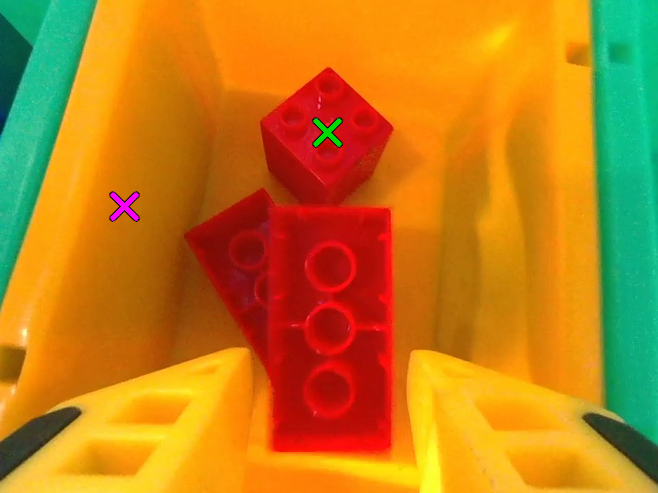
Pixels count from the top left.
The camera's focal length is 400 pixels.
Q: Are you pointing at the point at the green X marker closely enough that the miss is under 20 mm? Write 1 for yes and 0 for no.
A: 0
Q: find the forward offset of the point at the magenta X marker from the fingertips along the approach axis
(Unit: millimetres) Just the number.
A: 21
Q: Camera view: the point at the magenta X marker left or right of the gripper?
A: left
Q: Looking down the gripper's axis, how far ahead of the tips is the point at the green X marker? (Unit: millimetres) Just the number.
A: 61
